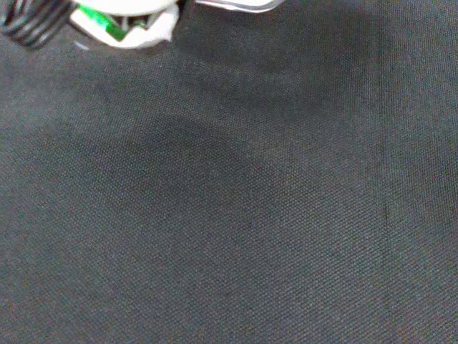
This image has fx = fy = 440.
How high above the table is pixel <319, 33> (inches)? 0.0
